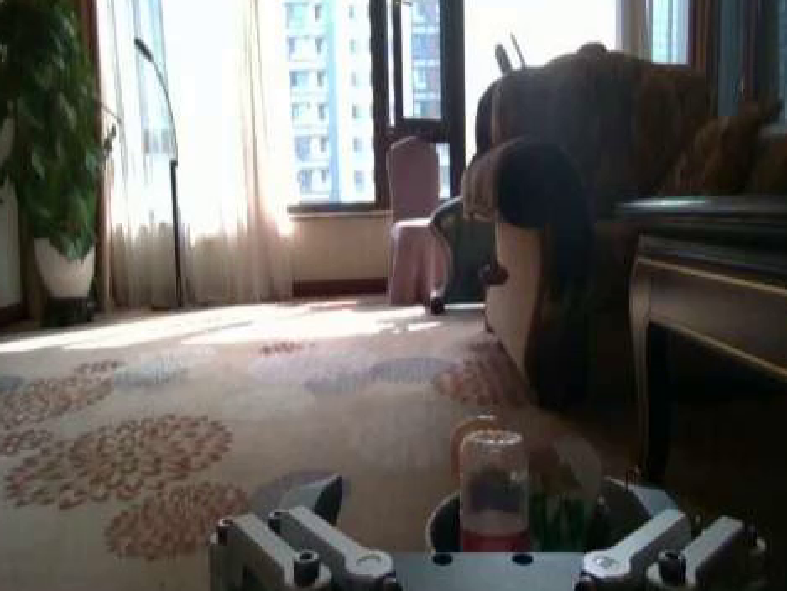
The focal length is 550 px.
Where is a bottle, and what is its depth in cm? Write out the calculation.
Position in the image: (494, 467)
Edge pixels: (460, 491), (527, 491)
Size in pixels = 527 - 460 = 67 px
Physical size ≈ 6.3 cm
Distance = focal length · physical size / size in pixels = 550 · 6.3 / 67 = 51.7 cm
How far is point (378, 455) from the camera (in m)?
1.518
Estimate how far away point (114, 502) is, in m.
1.305
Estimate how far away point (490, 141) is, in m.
2.444
